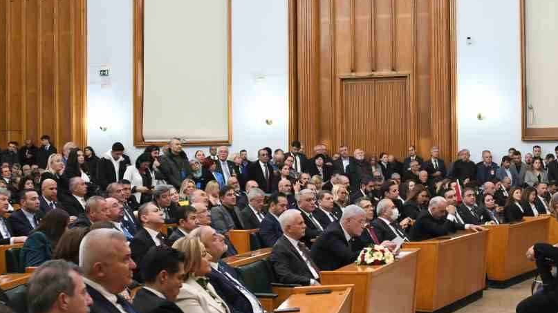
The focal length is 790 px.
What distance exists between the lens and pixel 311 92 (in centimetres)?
1418

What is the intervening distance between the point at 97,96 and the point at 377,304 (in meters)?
11.2

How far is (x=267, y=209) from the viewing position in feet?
27.7

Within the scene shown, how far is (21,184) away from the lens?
9934mm

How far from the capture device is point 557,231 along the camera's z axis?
1001 cm

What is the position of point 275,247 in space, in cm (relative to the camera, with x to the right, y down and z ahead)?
(-2, 63, 544)

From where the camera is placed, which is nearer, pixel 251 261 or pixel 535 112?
pixel 251 261

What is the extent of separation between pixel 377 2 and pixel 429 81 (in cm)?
172

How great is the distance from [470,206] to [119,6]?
885 cm

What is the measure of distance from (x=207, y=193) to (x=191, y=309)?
5.32m

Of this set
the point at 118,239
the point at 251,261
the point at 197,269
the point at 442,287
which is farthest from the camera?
the point at 442,287

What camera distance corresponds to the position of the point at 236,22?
14.6 meters

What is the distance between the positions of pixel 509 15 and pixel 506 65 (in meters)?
0.85

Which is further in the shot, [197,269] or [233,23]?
[233,23]

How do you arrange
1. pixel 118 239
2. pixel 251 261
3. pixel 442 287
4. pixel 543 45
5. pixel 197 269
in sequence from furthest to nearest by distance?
pixel 543 45 > pixel 442 287 > pixel 251 261 > pixel 197 269 > pixel 118 239

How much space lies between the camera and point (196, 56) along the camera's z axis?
49.5 ft

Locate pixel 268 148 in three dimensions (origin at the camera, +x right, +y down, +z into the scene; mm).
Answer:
(-156, -134, 12943)

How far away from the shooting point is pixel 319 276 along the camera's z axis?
17.8ft

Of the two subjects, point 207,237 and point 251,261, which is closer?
point 207,237

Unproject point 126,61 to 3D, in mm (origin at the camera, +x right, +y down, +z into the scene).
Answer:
(-2845, -1805, 15429)

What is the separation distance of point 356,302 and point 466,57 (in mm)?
9041

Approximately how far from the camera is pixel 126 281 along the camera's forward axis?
2.97m

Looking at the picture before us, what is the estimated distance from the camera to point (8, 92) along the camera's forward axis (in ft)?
53.8
